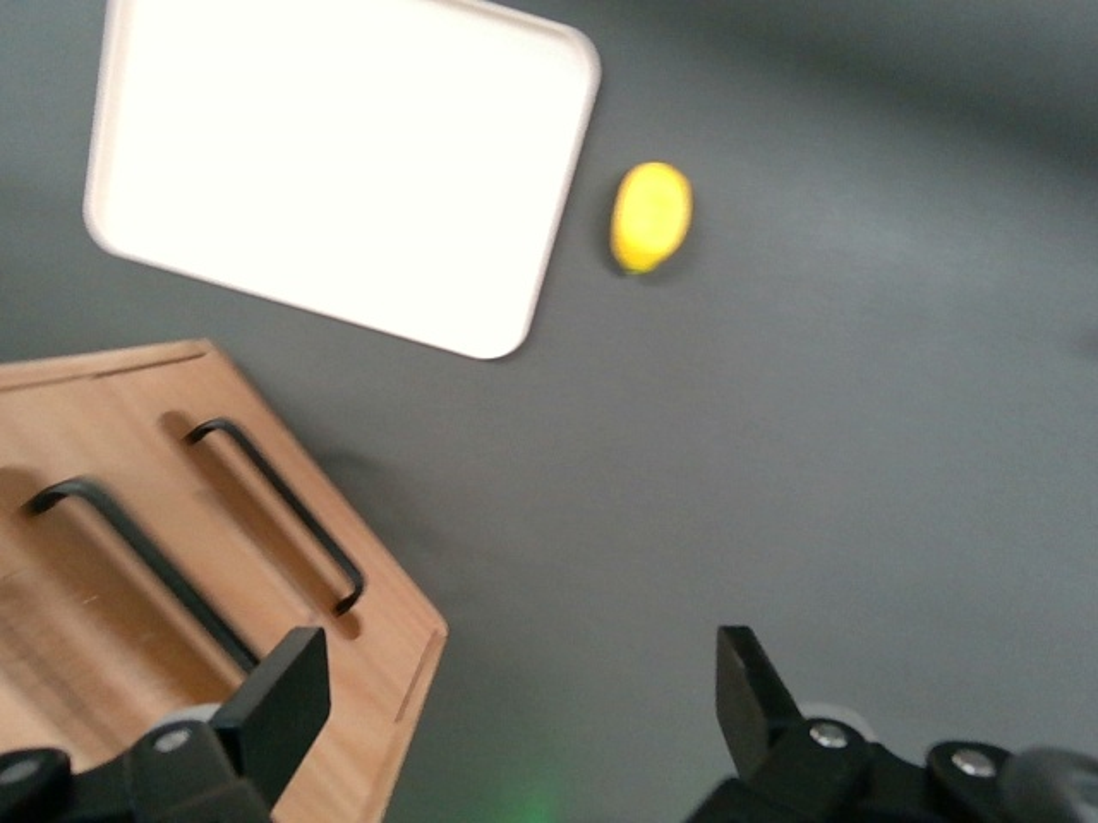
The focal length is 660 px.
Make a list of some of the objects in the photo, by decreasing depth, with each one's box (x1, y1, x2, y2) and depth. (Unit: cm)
1. white tray: [84, 0, 599, 358], 54.1 cm
2. yellow lemon: [611, 161, 691, 274], 50.8 cm
3. wooden cabinet: [0, 341, 446, 823], 30.6 cm

